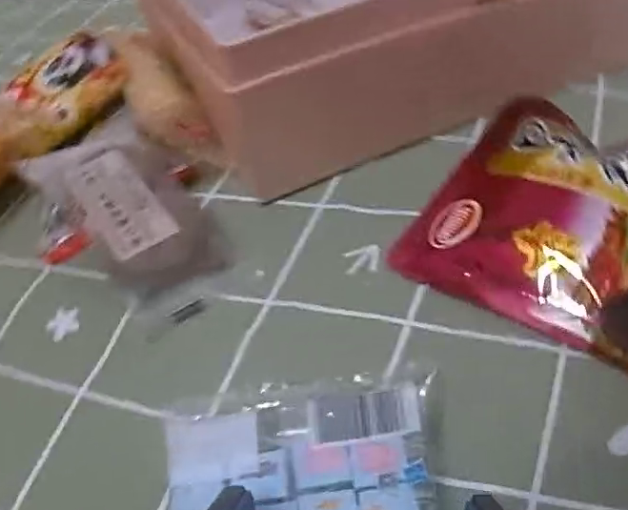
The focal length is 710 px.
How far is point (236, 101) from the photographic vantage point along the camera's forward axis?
0.24 m

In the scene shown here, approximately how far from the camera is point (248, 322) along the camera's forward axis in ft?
0.76

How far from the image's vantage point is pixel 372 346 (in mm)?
216

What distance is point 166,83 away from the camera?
0.31 metres

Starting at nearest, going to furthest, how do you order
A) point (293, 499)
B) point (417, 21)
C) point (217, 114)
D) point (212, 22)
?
point (293, 499), point (417, 21), point (217, 114), point (212, 22)

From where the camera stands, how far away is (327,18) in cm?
24.2

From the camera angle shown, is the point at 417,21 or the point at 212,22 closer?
the point at 417,21

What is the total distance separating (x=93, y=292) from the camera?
0.848 feet

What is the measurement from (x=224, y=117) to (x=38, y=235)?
0.10 m

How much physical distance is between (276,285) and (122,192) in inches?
2.96

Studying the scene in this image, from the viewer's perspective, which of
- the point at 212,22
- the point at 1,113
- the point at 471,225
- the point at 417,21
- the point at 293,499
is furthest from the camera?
the point at 212,22

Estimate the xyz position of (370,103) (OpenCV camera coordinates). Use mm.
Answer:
(21, -58, 267)

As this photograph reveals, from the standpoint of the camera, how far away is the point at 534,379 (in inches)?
7.72

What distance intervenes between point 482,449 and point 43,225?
0.21 meters

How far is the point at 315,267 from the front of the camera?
0.24 meters

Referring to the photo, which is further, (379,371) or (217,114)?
(217,114)

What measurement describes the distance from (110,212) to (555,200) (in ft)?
0.52

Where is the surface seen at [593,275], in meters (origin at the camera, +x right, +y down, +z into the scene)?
(0.085, 0.005, 0.207)

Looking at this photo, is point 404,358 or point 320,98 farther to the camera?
point 320,98

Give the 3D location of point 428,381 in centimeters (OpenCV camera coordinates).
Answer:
(3.3, 3.7, 20.3)

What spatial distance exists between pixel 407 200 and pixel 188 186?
0.09 m

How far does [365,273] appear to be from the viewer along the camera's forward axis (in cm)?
24.0

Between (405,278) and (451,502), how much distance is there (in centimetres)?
8.3
